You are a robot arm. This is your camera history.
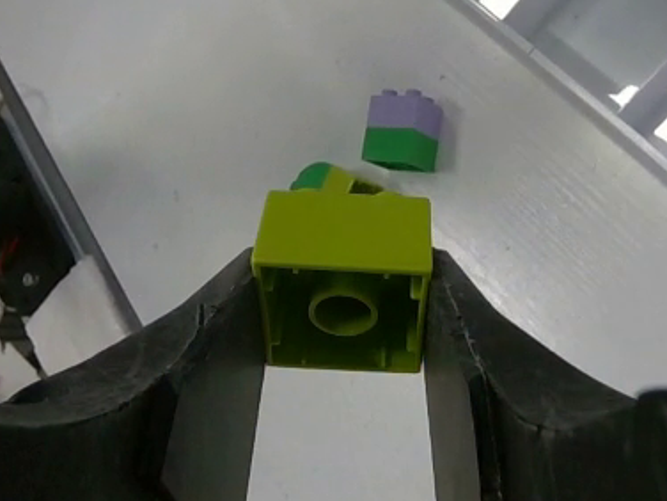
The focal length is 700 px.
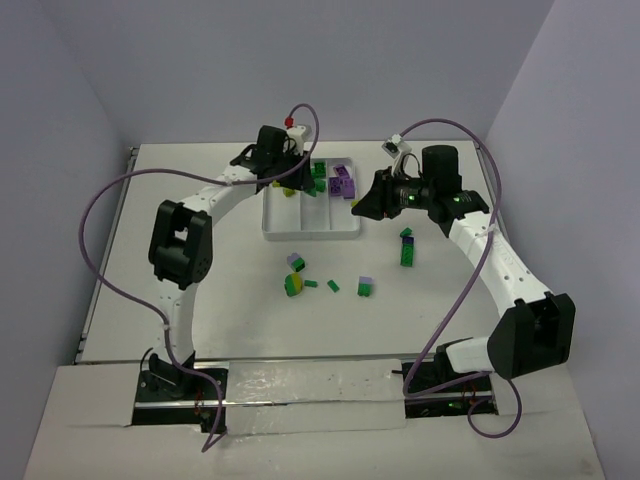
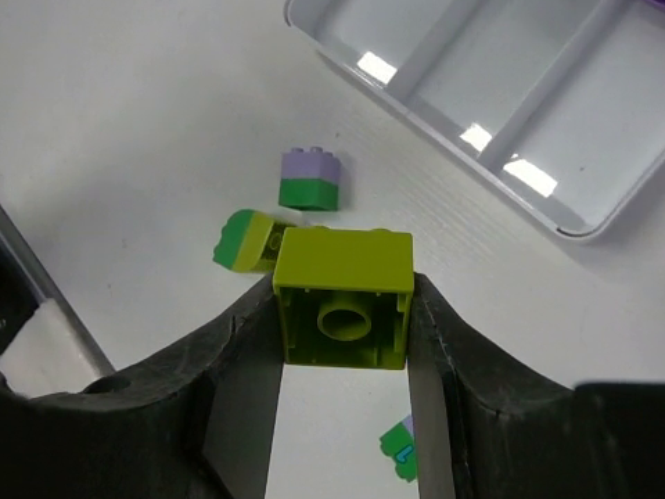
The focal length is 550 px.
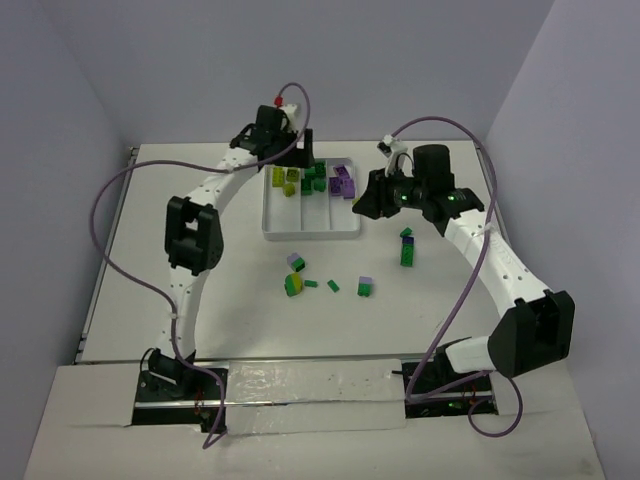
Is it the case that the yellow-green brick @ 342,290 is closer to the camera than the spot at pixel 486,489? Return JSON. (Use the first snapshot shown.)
{"estimate": false}
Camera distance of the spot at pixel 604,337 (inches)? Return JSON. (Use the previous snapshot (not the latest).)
{"estimate_in": 12.5}
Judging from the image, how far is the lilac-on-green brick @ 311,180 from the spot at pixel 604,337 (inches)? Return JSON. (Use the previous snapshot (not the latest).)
{"estimate_in": 8.4}
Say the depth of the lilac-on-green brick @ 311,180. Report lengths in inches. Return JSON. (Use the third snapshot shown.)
{"estimate_in": 15.0}
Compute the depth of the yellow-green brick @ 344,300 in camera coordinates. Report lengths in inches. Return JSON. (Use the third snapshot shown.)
{"estimate_in": 5.1}
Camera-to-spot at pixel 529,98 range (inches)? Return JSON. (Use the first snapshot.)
{"estimate_in": 14.8}
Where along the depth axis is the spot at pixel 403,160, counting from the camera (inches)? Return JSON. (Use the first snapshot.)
{"estimate_in": 15.0}
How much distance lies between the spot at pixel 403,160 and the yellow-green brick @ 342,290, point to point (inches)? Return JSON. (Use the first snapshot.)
{"estimate_in": 10.3}
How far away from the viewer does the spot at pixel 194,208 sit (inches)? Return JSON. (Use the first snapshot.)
{"estimate_in": 20.1}
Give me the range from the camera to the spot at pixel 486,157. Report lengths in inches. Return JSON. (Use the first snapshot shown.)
{"estimate_in": 15.2}
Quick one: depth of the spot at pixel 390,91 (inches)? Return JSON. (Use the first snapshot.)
{"estimate_in": 15.5}
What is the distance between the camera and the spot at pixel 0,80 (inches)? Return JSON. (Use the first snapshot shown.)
{"estimate_in": 26.3}
